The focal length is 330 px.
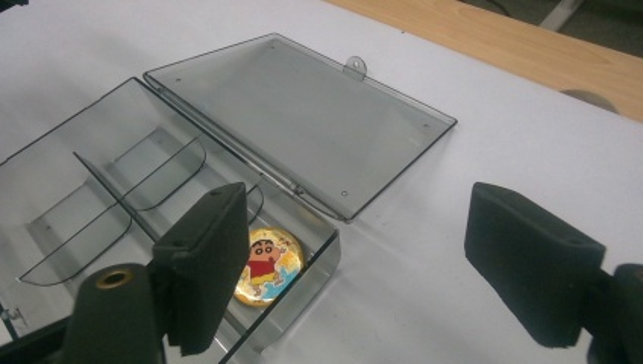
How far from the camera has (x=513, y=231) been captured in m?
0.075

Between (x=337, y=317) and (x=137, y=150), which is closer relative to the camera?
(x=337, y=317)

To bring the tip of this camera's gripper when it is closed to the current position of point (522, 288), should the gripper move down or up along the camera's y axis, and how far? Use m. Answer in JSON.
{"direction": "down", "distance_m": 0.017}

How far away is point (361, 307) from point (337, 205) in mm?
61

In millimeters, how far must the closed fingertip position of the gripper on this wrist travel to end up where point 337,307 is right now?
85

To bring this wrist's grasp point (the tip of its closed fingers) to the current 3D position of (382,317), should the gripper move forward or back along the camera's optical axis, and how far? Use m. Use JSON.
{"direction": "forward", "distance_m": 0.056}

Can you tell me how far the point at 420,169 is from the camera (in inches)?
8.44

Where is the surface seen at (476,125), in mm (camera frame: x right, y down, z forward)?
(108, -40, 229)

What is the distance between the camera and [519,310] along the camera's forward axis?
7.4 centimetres

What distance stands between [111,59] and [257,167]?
0.800 ft

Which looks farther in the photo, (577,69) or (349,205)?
(577,69)

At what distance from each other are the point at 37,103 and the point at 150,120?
0.129 meters

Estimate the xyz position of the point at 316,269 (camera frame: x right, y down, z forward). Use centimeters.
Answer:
(-0.2, 4.0, 15.0)

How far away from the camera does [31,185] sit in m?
0.205

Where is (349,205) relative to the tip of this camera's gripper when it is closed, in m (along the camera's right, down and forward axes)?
(0.009, 0.008, 0.090)

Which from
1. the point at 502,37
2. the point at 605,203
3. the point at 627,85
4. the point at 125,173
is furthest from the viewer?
the point at 502,37

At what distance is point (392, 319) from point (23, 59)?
0.411 m

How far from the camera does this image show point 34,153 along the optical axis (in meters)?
0.197

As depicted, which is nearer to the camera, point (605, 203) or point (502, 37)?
point (605, 203)

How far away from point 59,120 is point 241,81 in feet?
0.507

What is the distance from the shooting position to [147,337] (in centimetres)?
4.8

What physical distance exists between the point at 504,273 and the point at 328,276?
0.110 meters

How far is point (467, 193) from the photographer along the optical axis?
0.663 feet

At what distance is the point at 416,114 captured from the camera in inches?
9.38

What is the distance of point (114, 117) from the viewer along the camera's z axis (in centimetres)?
22.2

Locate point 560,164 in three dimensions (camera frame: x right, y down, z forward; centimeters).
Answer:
(15.1, -1.1, 20.7)

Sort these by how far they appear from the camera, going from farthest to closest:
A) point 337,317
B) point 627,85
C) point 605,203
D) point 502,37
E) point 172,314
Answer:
1. point 502,37
2. point 627,85
3. point 605,203
4. point 337,317
5. point 172,314
